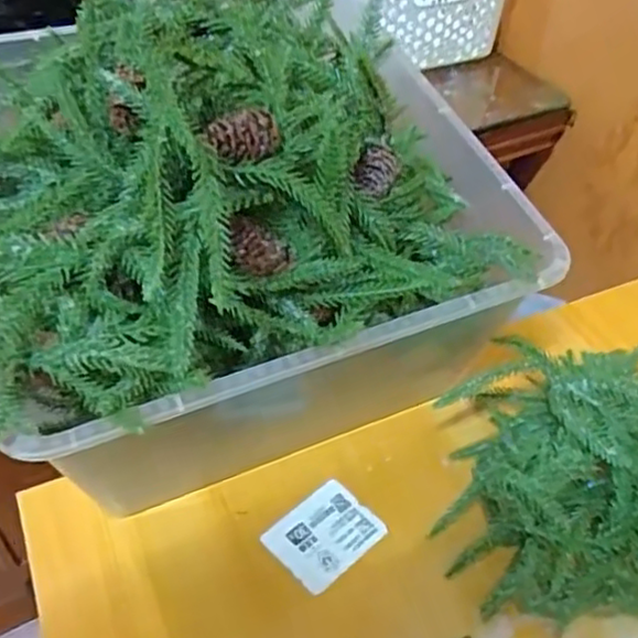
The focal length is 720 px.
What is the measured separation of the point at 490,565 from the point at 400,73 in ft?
1.008

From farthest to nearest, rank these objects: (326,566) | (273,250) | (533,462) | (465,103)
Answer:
1. (465,103)
2. (326,566)
3. (533,462)
4. (273,250)

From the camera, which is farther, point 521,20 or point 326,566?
point 521,20

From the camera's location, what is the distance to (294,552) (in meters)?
0.413

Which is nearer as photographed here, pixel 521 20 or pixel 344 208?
pixel 344 208

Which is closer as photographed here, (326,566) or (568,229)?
(326,566)

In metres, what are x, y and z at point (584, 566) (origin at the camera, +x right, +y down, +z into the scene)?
(0.139, 0.130, 0.367)

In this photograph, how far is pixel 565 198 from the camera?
79.9 cm

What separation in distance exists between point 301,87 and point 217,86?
0.063m

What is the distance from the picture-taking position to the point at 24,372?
0.974ft

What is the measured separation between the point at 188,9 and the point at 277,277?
13.5 centimetres

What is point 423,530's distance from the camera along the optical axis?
416 mm

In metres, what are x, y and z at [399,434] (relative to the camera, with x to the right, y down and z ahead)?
(0.053, 0.077, 0.473)

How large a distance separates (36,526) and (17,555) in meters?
0.431

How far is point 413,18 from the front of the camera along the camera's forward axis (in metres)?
0.738

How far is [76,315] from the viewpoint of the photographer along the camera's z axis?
310 mm

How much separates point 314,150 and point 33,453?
17.5cm

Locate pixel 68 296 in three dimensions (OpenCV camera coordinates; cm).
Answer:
(-10.5, -0.9, 31.3)

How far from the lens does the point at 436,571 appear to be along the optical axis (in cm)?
39.9

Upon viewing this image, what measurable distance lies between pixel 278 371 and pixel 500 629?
0.187m

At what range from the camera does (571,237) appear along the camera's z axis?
812 millimetres

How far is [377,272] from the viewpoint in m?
0.354

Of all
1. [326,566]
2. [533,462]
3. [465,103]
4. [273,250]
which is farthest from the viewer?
[465,103]
